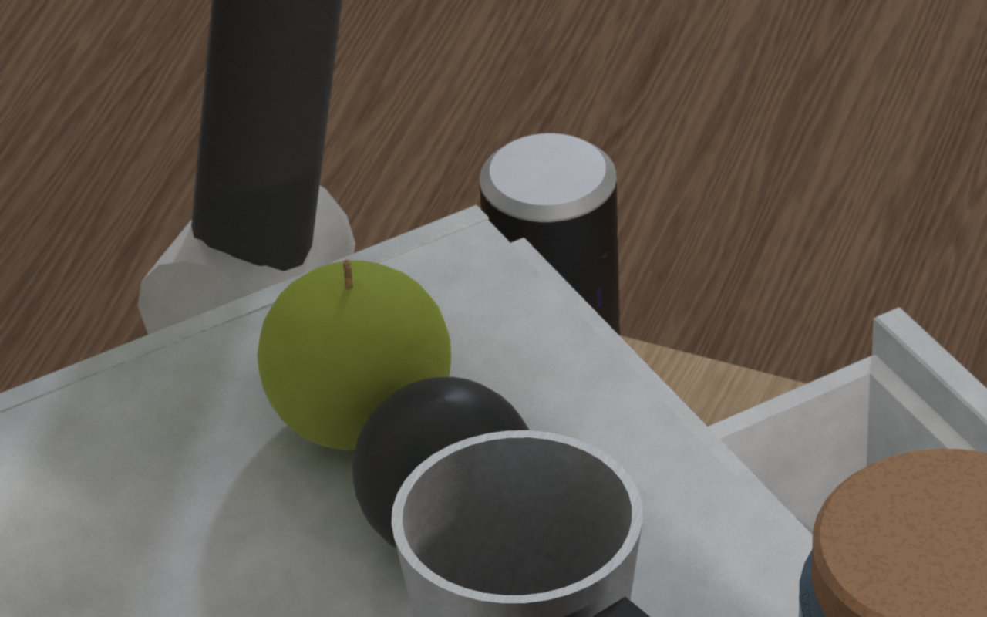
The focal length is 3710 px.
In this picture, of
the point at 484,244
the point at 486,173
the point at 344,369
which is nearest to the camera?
the point at 344,369

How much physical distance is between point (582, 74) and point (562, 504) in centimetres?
171.7

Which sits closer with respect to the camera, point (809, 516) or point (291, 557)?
point (291, 557)

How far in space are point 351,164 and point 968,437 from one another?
4.467 ft

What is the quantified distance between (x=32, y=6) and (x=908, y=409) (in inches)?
62.36

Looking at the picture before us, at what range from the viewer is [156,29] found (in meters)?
2.834

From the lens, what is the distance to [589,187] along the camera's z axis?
4.666 ft

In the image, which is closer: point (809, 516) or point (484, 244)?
point (484, 244)

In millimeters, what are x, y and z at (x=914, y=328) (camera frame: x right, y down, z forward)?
(158, 8, 1398)

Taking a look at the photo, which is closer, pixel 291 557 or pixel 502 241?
pixel 291 557

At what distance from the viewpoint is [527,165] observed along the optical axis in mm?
1434

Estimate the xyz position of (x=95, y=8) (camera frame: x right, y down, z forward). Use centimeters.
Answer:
(-30.7, -23.1, 285.9)

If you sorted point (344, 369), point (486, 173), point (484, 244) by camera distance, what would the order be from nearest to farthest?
point (344, 369) < point (484, 244) < point (486, 173)

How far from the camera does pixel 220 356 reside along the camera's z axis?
1.223 meters

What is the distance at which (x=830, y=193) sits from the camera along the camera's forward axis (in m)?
2.650

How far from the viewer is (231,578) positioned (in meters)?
1.143

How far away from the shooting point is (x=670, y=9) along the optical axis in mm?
2829

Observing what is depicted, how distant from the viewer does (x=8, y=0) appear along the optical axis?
113.06 inches

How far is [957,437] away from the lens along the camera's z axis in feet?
4.517

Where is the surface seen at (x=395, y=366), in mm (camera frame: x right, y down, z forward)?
(-30, 18, 1150)

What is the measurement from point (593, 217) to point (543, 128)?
4.276 feet

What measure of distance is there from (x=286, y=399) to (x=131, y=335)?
1.413 meters

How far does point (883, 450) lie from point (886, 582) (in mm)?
495
